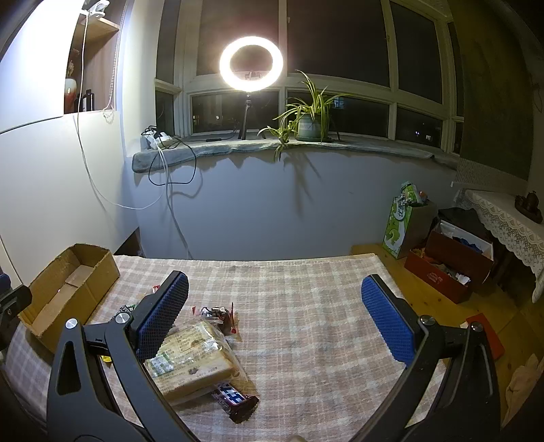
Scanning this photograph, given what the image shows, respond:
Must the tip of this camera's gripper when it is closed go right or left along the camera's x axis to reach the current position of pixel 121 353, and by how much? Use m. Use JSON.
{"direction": "left", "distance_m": 0.052}

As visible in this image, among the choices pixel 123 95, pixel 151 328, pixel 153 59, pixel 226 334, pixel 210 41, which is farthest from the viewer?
pixel 210 41

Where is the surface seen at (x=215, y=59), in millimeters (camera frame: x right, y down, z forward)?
(-410, -1101, 1147)

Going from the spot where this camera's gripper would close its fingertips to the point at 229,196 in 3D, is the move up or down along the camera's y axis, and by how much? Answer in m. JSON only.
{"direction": "up", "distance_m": 0.104}

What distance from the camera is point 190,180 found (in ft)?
2.45

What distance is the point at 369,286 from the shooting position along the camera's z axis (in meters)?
0.10

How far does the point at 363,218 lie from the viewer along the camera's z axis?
83.3 centimetres

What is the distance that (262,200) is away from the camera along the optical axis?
78.8 cm

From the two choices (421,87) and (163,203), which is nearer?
(163,203)

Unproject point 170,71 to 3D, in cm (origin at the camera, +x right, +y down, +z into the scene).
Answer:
(-71.3, -99.0, 106.8)

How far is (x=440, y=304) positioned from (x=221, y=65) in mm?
1257

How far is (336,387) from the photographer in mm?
181

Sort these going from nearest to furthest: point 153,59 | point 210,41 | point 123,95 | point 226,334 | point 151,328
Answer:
point 151,328, point 226,334, point 123,95, point 153,59, point 210,41

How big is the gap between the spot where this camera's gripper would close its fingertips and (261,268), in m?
0.28

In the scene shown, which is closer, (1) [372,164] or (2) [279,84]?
(1) [372,164]

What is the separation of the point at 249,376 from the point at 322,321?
0.14 m

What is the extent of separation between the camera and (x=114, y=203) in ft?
2.08

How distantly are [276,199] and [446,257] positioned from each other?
71.4 cm

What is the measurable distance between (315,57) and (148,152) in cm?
129.7

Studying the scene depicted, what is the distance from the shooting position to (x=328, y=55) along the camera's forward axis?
117.7 cm

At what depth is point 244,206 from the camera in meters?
0.79

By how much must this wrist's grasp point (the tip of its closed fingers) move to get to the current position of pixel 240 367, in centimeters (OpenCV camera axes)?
(-4.2, 15.3, 7.6)

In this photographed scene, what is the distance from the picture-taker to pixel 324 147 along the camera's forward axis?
718mm

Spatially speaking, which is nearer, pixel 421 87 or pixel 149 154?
pixel 149 154

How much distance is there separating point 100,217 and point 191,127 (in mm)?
1020

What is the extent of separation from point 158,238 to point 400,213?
104.7 cm

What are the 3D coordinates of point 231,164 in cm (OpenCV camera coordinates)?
(-15.2, -18.1, 73.0)
